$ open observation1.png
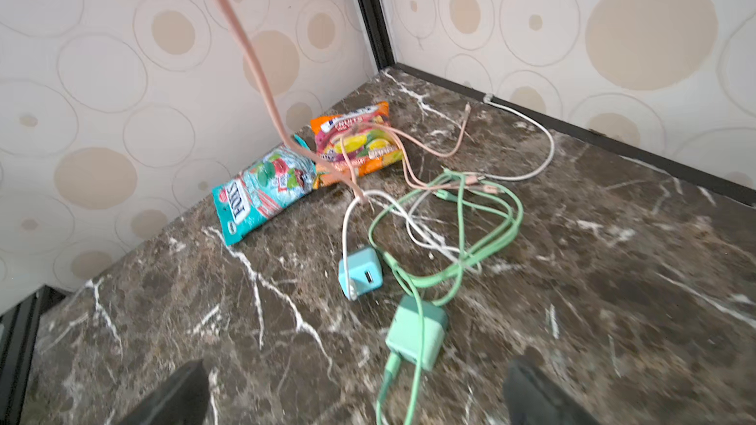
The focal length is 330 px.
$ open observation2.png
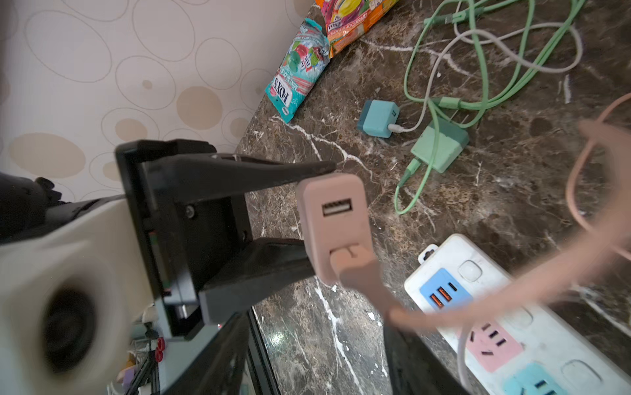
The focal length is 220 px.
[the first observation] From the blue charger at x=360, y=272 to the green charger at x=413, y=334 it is 3.2 inches.
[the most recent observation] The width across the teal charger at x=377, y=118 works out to 1.9 inches.
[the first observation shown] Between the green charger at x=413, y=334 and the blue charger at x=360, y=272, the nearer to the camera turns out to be the green charger.
